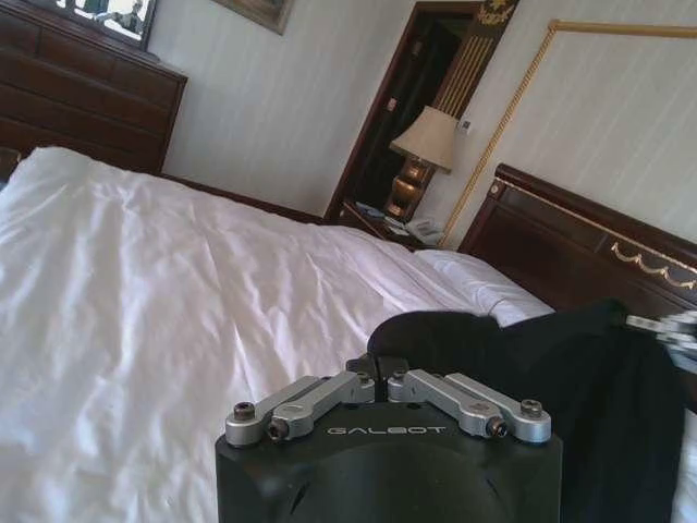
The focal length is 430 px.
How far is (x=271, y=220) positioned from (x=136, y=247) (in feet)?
2.378

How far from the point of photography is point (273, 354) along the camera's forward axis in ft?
2.846

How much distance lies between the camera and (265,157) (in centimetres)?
355.2

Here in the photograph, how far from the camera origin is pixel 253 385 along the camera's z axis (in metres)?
0.762

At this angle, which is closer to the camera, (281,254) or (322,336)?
(322,336)

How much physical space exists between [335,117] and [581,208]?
2.291 m

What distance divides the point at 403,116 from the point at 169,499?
357.5 cm

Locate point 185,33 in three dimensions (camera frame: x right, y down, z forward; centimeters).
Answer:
(-111.0, -159.1, 289.2)

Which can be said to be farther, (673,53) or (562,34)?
(562,34)

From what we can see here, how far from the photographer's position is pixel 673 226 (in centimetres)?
168.9

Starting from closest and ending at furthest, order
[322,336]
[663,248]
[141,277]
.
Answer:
[141,277] < [322,336] < [663,248]

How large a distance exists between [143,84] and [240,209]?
1559 mm

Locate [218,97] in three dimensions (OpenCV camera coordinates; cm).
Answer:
(-97.1, -126.3, 317.4)

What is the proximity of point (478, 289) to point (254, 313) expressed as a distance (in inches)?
48.07

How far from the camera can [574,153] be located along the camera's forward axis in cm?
209.0

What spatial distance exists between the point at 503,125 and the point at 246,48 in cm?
191.8

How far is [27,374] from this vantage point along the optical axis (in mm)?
573

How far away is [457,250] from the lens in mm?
2537

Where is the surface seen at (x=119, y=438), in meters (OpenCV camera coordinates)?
(-0.303, 0.226, 0.562)

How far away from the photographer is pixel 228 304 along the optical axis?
37.70 inches

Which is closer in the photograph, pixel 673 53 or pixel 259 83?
pixel 673 53

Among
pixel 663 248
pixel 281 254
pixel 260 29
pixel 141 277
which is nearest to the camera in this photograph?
pixel 141 277

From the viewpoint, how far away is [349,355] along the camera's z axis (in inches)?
38.67
